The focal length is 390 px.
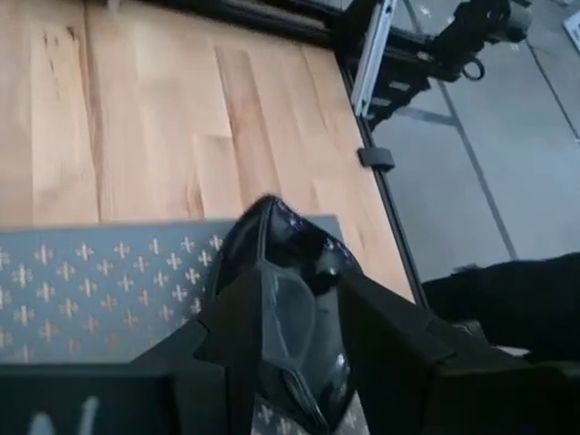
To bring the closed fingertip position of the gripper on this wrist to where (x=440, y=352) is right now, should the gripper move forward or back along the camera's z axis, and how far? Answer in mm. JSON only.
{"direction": "back", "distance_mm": 46}

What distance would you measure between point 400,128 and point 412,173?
11.16 inches

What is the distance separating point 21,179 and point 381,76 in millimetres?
544

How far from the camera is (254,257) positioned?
0.180 metres

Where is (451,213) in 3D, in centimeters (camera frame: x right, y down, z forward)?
(86.2, -2.2, 214.4)

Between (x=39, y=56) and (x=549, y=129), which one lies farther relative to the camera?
(x=549, y=129)

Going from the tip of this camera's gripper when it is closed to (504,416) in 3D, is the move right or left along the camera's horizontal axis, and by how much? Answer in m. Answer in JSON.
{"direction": "right", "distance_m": 0.020}

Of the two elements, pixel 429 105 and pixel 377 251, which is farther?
pixel 429 105

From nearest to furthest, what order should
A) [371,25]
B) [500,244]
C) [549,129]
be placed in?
[371,25] → [500,244] → [549,129]

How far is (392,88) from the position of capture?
27.00 inches

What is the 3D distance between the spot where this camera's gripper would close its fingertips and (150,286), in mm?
97

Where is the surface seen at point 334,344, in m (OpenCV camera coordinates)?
(0.020, 0.058, 0.179)

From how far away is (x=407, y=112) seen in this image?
231.3cm

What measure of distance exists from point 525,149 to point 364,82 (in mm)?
2861

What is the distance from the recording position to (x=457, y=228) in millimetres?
2115

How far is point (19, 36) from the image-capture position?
0.338 metres

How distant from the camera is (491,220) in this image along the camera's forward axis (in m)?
2.311

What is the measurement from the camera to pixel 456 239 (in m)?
2.070

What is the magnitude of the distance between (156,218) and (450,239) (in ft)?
6.396

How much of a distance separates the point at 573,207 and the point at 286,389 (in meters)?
3.417

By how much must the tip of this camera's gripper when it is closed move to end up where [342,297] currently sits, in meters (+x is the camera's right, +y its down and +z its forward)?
(0.010, 0.001, -0.007)

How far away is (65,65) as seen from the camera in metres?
0.350

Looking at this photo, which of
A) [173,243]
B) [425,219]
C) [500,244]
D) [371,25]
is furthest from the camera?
[500,244]

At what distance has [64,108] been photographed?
1.097ft

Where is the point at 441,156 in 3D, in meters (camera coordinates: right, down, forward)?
(0.874, -0.352, 2.315)

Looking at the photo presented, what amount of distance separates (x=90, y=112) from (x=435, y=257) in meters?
1.835

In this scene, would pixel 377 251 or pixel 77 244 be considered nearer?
pixel 77 244
